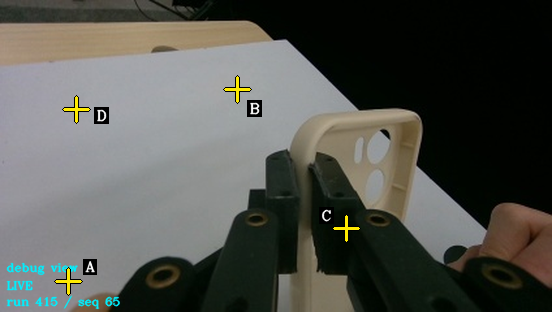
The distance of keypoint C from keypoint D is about 0.304m.
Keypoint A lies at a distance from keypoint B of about 0.293m.
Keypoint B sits 0.405m from the camera.
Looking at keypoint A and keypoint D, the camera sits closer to keypoint A.
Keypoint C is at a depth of 0.079m.
